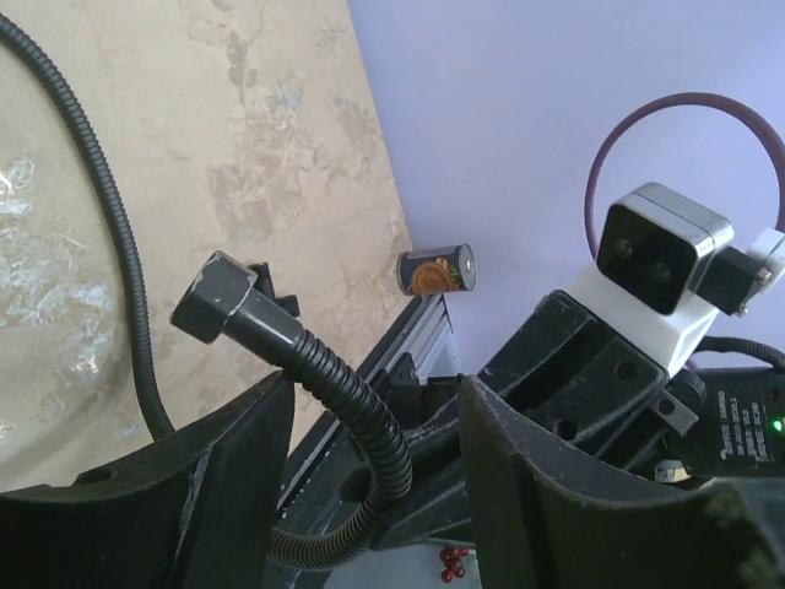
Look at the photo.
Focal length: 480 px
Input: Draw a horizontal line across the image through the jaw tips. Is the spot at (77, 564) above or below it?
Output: below
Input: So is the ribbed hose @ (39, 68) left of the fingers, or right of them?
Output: left
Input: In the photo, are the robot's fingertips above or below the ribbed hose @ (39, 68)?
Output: below
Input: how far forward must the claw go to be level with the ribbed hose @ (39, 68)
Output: 23.7 cm
